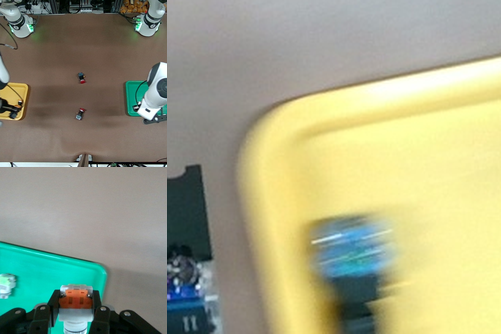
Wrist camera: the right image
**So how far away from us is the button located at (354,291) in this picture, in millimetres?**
316

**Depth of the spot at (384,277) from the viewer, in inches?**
12.5

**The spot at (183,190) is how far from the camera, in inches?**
5.1

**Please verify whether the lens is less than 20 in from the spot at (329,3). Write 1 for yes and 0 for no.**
1

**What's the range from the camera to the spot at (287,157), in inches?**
12.6

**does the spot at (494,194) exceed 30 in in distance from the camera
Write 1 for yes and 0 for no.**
0

